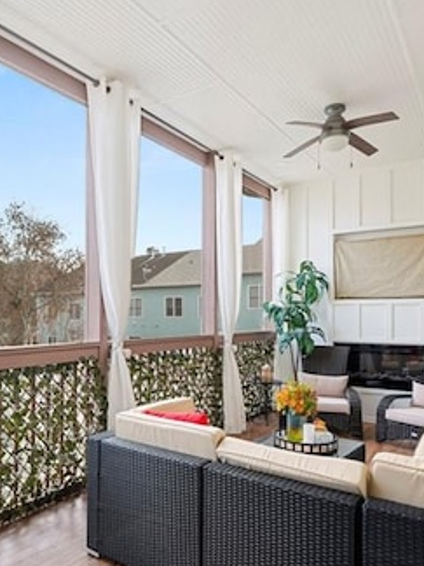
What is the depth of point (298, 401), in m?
3.361
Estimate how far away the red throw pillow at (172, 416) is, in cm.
271.9
